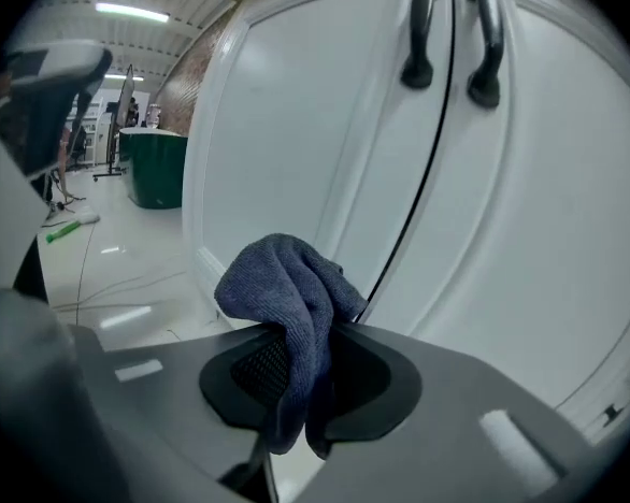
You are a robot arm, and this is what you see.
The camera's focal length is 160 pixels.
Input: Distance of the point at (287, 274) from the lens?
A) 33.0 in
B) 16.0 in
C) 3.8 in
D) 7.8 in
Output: C) 3.8 in
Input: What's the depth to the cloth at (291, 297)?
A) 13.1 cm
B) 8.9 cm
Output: B) 8.9 cm
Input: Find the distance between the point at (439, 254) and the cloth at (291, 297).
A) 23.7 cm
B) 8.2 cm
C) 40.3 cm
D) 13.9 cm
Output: B) 8.2 cm
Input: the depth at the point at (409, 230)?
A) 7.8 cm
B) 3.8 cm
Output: A) 7.8 cm
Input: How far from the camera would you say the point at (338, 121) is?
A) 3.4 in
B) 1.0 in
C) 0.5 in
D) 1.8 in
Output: A) 3.4 in
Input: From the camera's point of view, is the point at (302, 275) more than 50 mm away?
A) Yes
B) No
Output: A) Yes
